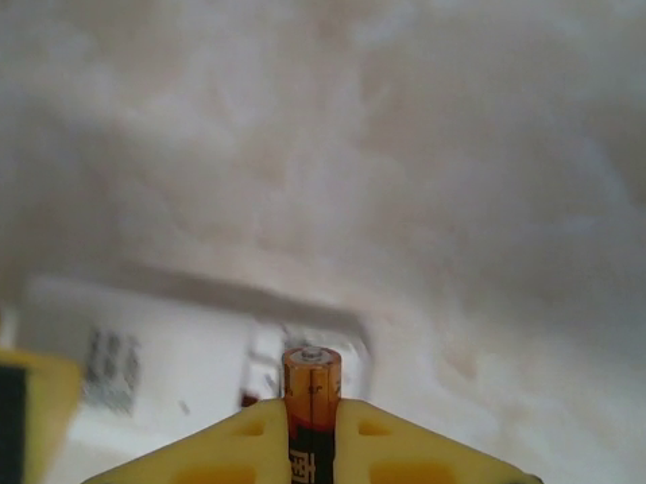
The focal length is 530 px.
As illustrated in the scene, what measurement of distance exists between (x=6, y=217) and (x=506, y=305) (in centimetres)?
19.9

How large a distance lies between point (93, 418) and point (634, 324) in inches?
6.93

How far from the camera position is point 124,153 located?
210 mm

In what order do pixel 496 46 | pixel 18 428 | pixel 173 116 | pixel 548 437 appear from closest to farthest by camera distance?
1. pixel 18 428
2. pixel 548 437
3. pixel 496 46
4. pixel 173 116

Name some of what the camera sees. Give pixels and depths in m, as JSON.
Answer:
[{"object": "battery", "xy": [313, 378], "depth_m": 0.086}]

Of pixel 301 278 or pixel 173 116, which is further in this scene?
pixel 173 116

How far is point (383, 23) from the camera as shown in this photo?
194 mm

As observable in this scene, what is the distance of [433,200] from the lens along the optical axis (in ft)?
0.595

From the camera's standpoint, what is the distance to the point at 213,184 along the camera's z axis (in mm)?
199

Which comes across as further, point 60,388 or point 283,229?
point 283,229

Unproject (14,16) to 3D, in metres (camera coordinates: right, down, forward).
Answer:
(-0.140, -0.102, 0.232)

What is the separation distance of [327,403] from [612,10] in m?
0.169

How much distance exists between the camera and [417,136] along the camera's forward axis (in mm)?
186

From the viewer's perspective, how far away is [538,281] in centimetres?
17.1

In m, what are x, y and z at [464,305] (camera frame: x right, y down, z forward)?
(0.046, 0.021, 0.174)

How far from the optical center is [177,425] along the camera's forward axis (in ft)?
0.558

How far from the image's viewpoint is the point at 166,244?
0.200 m

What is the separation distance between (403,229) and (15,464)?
0.131m
